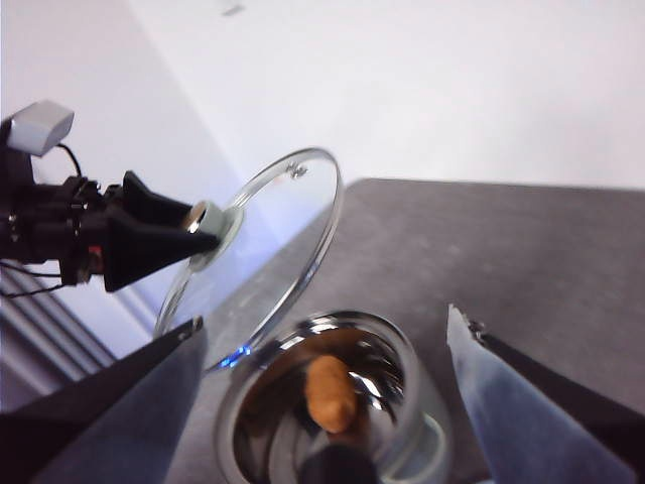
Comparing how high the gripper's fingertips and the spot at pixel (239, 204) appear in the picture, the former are lower.
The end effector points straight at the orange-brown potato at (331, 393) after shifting 0.1 inches right and 10.8 inches down.
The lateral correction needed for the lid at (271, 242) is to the left.
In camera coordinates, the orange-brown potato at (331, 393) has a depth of 20.2 inches.
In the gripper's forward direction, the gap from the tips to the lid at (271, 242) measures 9.8 inches.
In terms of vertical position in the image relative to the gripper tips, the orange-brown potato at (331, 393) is further down.
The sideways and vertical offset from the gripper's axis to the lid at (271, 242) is 2.0 inches left and 2.8 inches down.
